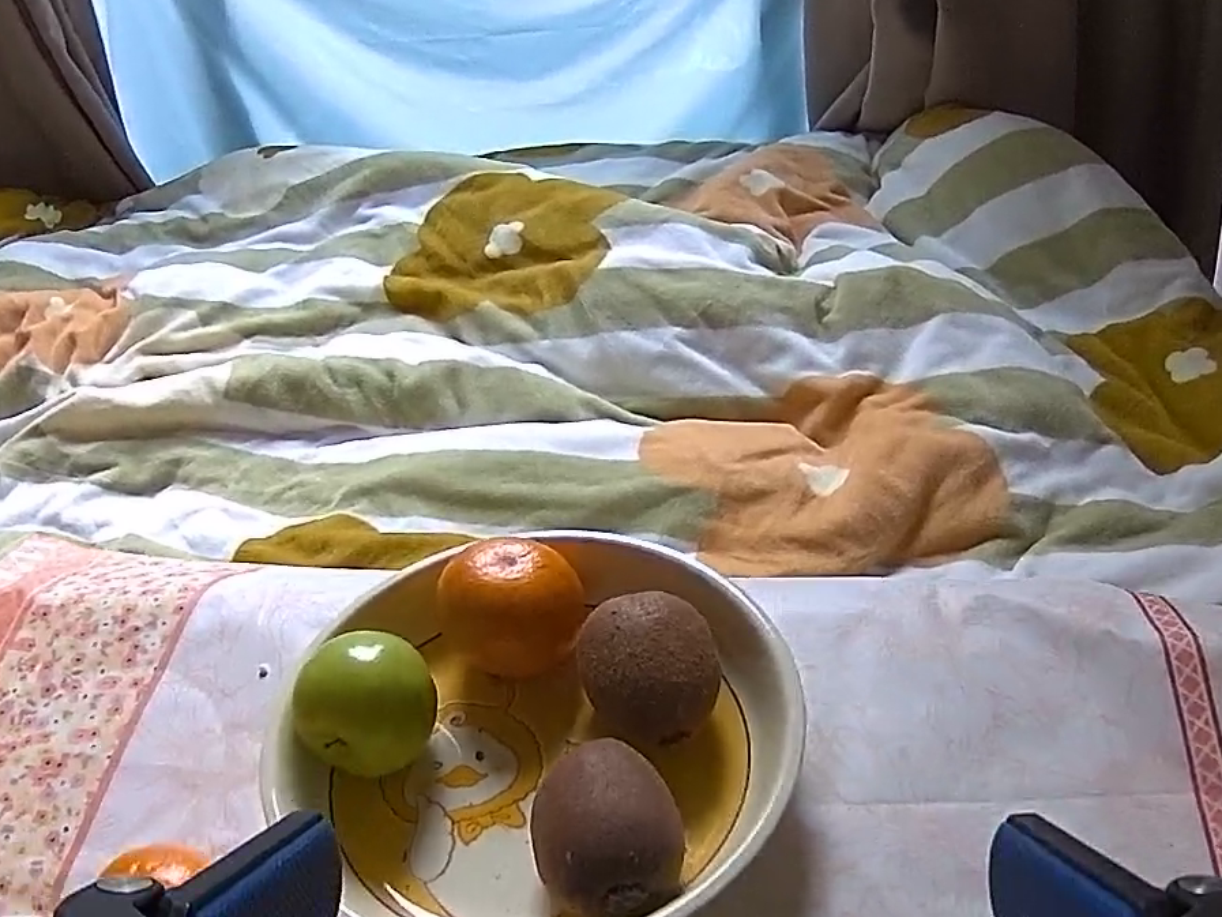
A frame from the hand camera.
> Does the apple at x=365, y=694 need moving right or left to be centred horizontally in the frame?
right
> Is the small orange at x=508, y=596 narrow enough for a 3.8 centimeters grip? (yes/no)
no
